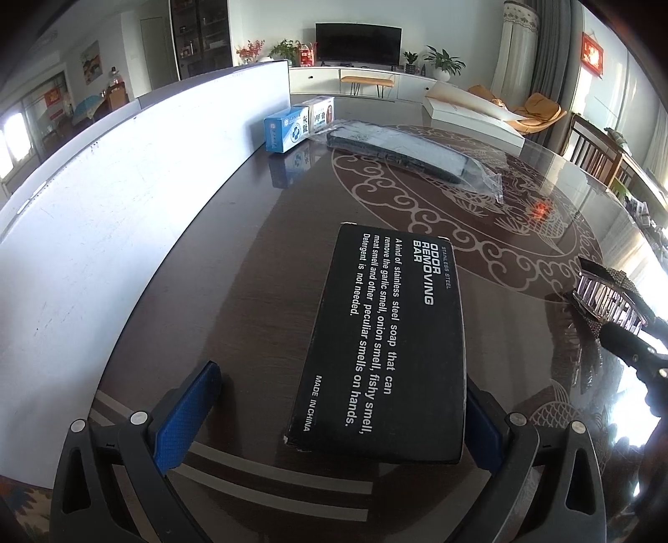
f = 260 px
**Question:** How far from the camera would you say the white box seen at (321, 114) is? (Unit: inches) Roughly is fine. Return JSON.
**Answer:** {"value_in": 11}

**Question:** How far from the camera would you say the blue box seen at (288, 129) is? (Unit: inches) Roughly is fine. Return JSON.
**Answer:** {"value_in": 9}

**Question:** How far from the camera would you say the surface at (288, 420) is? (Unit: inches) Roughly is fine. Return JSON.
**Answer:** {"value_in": 4}

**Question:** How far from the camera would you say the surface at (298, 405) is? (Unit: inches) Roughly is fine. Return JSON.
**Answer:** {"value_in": 3}

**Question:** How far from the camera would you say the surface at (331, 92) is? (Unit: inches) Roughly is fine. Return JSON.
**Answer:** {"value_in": 85}

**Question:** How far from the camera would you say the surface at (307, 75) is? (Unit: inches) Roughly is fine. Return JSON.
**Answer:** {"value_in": 81}

